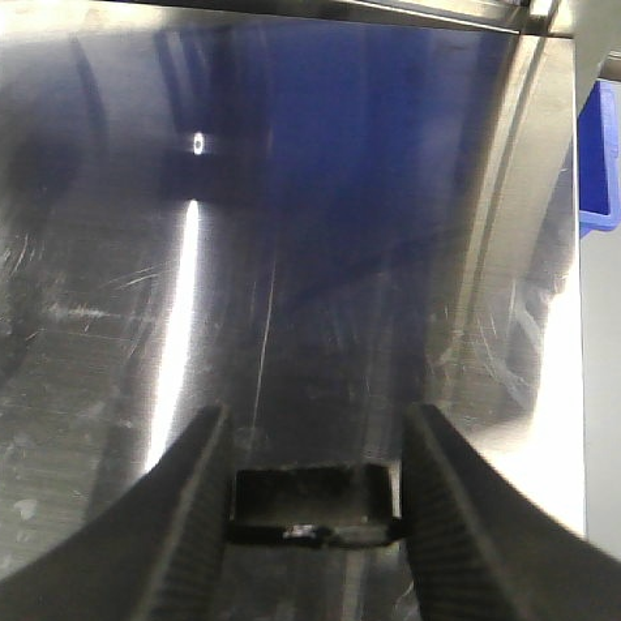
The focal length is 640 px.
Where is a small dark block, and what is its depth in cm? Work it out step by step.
Location: (312, 502)
Edge pixels: (312, 467), (317, 548)
Span in the image = sqrt((317 - 312)^2 + (548 - 467)^2) = 81 px
Actual span ≈ 1.2 cm
Distance = focal length * actual span / span in the image = 640 * 1.2 / 81 = 9.5 cm
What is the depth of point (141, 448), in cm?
33.4
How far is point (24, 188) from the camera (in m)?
0.409
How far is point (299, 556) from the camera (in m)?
0.313
